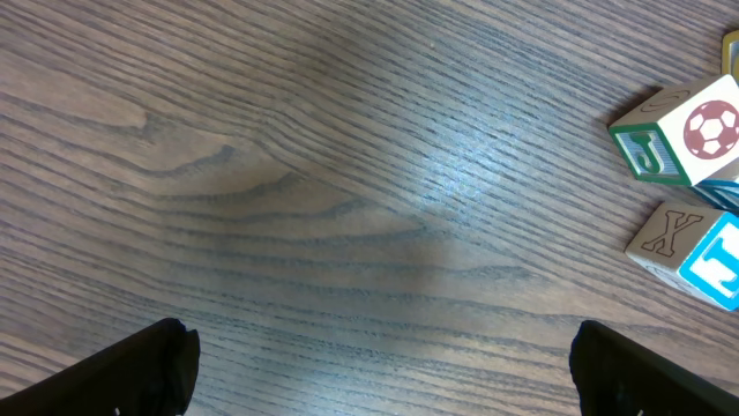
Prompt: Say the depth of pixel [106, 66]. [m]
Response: ~0.159 metres

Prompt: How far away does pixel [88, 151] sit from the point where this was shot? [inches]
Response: ~6.5 inches

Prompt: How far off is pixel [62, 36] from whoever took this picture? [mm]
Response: ~158 millimetres

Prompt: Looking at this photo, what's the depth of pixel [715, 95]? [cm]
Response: ~13.5 centimetres

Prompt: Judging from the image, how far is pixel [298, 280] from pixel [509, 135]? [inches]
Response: ~4.5 inches

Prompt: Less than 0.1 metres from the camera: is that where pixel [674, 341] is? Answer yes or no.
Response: no

